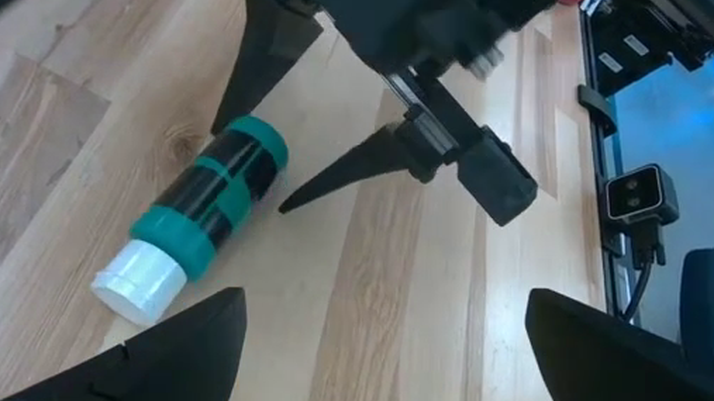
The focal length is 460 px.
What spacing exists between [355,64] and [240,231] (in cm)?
15.3

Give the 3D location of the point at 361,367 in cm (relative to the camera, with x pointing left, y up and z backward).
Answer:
(-0.2, -8.4, -22.3)

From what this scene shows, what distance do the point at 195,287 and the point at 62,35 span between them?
13.3 cm

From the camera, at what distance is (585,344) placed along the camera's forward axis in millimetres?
84

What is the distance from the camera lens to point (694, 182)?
2.818 m

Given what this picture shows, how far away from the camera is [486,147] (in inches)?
6.84

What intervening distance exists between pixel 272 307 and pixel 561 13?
0.509 metres

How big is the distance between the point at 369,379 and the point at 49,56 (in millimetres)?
212

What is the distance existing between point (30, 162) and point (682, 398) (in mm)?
220

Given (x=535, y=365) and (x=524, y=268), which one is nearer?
(x=535, y=365)

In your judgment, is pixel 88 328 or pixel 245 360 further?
pixel 245 360

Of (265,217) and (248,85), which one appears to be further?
(265,217)

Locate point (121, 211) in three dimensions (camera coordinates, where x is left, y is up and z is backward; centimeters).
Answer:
(10.1, -0.5, -19.5)

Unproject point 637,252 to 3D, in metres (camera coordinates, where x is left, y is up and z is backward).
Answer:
(-0.230, -0.043, -0.372)

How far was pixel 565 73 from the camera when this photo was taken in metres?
0.484

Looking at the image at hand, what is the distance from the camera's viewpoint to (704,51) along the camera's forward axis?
714 mm

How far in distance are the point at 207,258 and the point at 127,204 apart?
49mm

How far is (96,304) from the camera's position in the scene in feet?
0.575

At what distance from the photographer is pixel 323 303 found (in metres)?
0.227

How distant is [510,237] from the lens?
0.327 meters

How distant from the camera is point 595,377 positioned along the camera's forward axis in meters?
0.081

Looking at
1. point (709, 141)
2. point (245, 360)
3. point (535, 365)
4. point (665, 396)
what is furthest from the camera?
point (709, 141)

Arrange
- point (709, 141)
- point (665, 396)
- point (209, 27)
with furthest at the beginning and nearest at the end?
point (709, 141)
point (209, 27)
point (665, 396)
